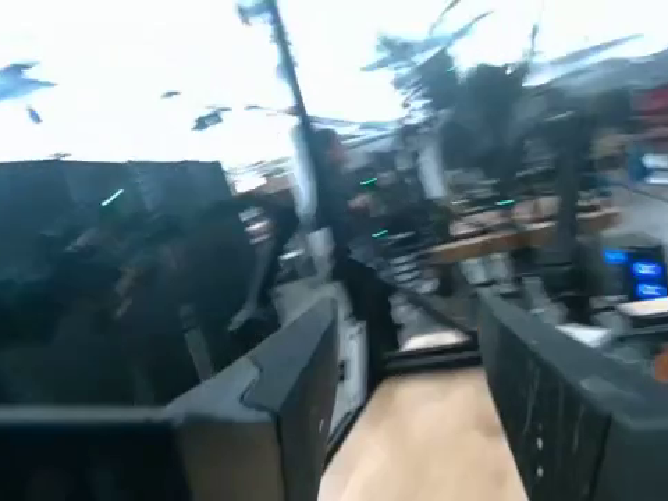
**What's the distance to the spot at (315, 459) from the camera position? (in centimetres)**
8.6 centimetres.

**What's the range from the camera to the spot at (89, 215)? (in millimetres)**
1046 millimetres.

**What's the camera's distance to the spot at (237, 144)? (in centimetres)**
225.7 centimetres.

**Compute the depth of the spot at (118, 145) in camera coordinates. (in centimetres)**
188.2 centimetres.

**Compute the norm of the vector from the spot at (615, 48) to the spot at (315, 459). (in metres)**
3.723 metres.

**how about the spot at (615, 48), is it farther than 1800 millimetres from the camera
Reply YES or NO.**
YES.

